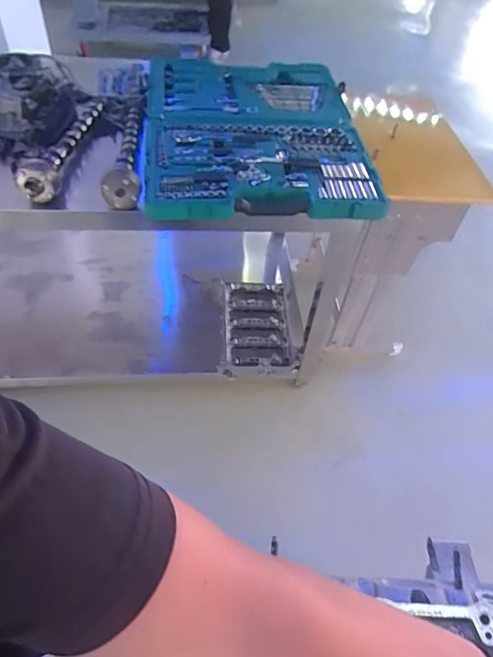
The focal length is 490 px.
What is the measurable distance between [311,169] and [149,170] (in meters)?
0.384

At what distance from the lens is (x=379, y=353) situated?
1.821 m

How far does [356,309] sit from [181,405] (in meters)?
0.685

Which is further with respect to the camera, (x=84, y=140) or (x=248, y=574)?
(x=84, y=140)

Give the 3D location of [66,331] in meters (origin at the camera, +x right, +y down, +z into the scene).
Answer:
(-0.646, 0.012, 1.767)

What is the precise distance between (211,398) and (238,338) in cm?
22.8

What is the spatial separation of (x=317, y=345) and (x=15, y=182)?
3.574 ft

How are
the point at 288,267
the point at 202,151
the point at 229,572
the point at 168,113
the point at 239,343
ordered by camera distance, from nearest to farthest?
1. the point at 229,572
2. the point at 202,151
3. the point at 168,113
4. the point at 239,343
5. the point at 288,267

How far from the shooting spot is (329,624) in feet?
0.668

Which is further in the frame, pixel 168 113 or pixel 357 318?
pixel 357 318

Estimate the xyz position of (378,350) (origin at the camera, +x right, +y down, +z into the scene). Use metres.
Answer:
(0.491, 0.083, 1.811)

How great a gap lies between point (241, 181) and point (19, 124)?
61.6 centimetres

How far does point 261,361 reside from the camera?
1.615m

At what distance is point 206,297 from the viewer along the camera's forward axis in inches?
71.39

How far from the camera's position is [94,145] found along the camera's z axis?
127.2 cm

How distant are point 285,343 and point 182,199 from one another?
2.455 feet

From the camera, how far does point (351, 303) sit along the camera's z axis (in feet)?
5.310

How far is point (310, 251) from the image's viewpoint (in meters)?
2.116

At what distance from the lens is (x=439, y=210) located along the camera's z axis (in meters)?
1.360

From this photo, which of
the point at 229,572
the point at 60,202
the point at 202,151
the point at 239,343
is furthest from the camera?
the point at 239,343

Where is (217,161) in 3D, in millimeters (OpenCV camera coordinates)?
(-69, -401, 1175)

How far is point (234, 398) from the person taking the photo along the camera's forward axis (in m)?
1.694

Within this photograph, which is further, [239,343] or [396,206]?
[239,343]
